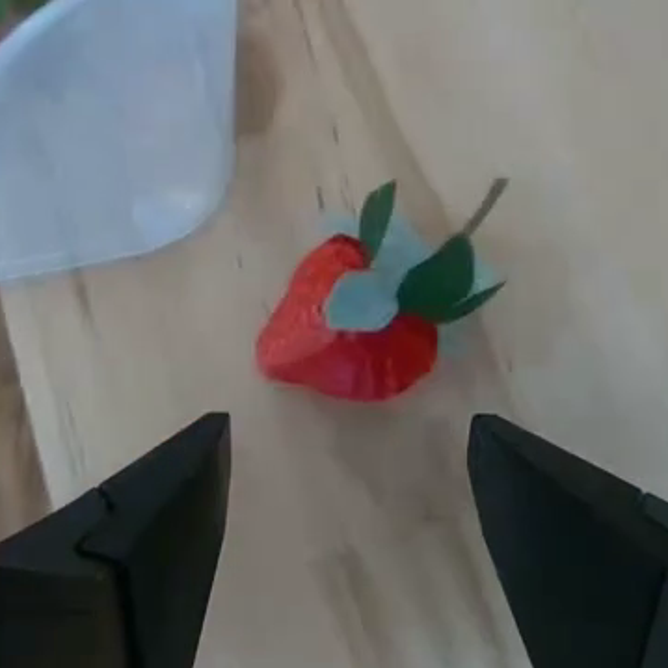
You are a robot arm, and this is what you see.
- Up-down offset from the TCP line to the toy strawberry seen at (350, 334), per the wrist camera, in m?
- 0.02 metres up
